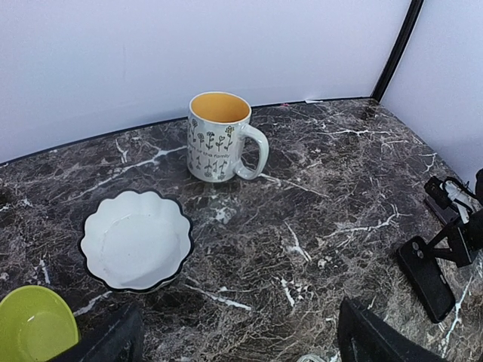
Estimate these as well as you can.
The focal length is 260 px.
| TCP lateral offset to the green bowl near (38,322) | 22.9cm left |
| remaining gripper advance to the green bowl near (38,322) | 5.9cm |
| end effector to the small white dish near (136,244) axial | 18.7cm |
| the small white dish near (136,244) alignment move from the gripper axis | 12.9cm left and 11.1cm down |
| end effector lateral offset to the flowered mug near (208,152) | 4.1cm left |
